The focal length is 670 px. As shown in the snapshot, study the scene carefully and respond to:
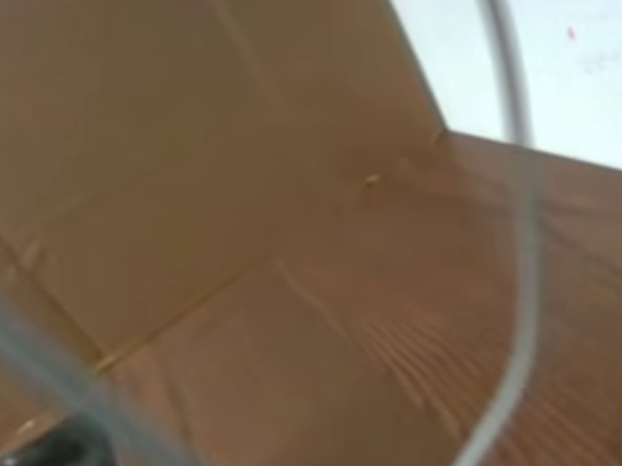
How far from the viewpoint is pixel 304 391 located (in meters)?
0.683

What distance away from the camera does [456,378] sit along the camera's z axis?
58.5 centimetres

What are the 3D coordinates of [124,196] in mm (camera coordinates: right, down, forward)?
(-239, -48, 898)

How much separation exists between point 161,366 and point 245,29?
0.450 m

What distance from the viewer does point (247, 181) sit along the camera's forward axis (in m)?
0.947

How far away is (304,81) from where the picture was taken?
936 mm

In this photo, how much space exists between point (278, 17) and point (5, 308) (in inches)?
20.26

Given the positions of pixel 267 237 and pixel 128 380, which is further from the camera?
pixel 267 237

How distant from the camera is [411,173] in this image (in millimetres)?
973

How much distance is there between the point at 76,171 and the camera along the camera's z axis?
87.1 cm

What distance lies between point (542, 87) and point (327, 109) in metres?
0.321

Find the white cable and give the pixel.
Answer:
[528,298]

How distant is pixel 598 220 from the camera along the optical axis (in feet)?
2.169

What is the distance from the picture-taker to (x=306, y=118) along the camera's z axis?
95.1 centimetres

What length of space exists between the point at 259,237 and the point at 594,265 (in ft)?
1.640

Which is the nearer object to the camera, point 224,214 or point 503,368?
point 503,368

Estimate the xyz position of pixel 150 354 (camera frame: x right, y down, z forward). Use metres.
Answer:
(-0.208, 0.160, 0.911)

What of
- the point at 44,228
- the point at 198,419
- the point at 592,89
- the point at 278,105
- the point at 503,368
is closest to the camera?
the point at 503,368
